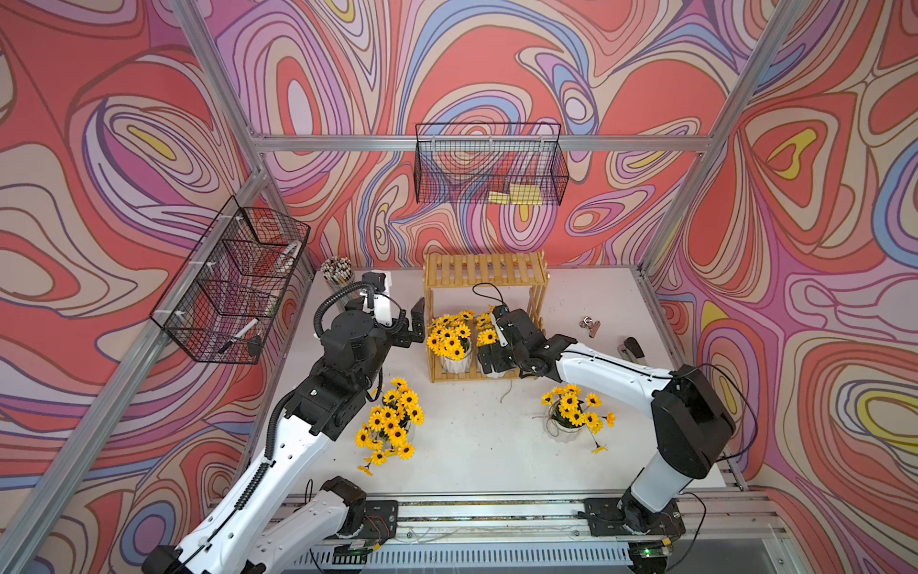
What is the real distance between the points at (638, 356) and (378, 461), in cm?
71.7
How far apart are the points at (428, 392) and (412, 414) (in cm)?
20.2
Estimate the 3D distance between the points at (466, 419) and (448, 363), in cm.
15.0
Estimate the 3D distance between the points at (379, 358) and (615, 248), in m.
0.98
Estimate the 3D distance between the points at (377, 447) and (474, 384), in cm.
31.6
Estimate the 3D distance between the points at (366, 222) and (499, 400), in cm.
68.8
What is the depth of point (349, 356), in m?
0.48
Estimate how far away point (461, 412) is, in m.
0.93
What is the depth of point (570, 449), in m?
0.84
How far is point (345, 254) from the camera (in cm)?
121.5
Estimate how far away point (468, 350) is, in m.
0.91
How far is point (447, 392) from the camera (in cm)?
93.7
